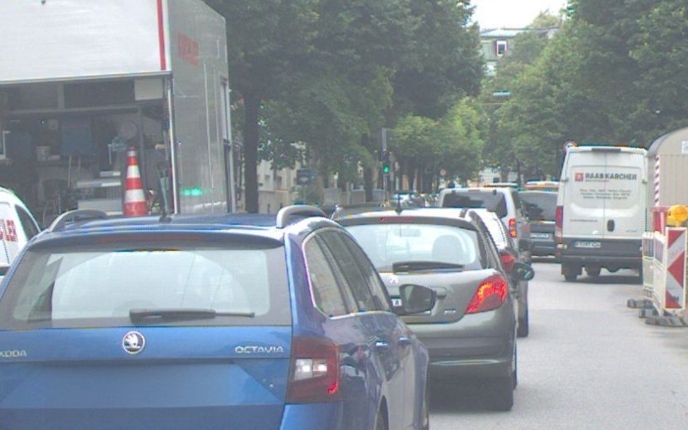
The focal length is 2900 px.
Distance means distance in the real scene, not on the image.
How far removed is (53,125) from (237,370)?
2108cm

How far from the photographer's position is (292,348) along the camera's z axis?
11.0 meters

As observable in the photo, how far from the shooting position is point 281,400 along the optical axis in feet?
36.2

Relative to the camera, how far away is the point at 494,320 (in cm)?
2028

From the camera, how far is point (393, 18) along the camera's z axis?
59.1m

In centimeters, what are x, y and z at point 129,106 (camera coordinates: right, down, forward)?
(-233, -117, 3147)

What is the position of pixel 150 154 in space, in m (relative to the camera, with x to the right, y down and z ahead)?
(-2.13, -0.67, 31.93)

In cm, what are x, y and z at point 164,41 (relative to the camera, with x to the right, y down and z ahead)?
(-182, -175, 2942)

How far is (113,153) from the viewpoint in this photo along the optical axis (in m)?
31.7

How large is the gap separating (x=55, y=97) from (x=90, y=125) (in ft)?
1.88

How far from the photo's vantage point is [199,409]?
11093 mm

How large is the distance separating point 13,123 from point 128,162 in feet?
7.13

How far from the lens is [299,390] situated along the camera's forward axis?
1101 cm

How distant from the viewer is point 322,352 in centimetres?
1127

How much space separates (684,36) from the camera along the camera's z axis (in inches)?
2398
